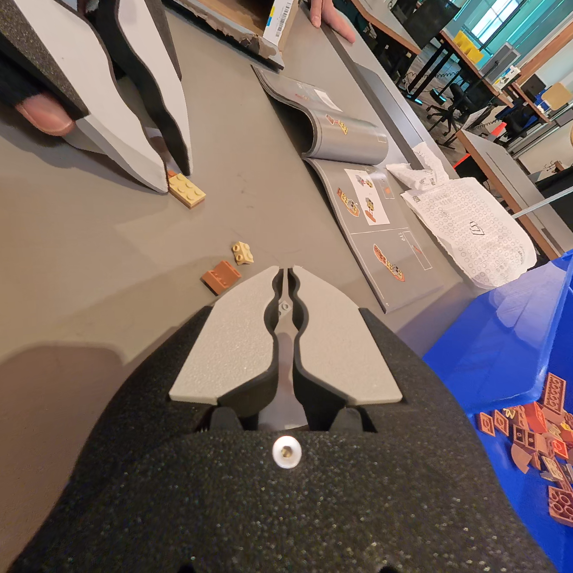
> Estimate the camera's range to point 329,133.
25.6 centimeters
> Point 279,192 vs point 485,77, which is nearer the lens?
point 279,192
> Determine the distance from point 168,47 to point 485,77.
434.6 centimeters
> Work out whether point 47,153 or point 443,161 is the more distant one.
point 443,161
> Point 236,121 is how far from the camera?
24.7 centimeters
